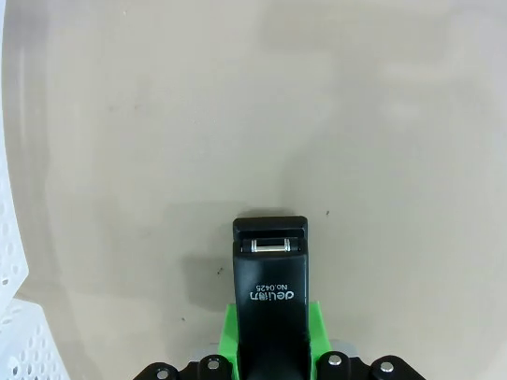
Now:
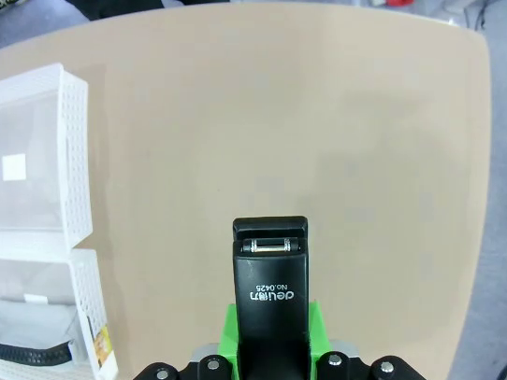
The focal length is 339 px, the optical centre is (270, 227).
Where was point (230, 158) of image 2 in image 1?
[373, 139]
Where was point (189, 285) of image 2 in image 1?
hidden
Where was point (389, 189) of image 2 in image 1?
out of view
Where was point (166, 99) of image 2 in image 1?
out of view
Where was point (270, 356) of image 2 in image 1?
moved
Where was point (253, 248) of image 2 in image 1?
moved
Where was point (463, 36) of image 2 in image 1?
out of view
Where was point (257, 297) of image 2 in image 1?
moved
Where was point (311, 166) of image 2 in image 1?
out of view
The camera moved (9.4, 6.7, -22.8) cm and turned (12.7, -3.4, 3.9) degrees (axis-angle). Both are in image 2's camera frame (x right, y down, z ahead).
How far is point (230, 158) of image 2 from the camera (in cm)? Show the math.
Same point in image 1: (373, 139)
Lens distortion: too large to triangulate
Depth ≈ 36.8 cm
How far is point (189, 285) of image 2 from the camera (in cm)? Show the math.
Same point in image 1: hidden, so can't triangulate
Depth ≈ 40.3 cm
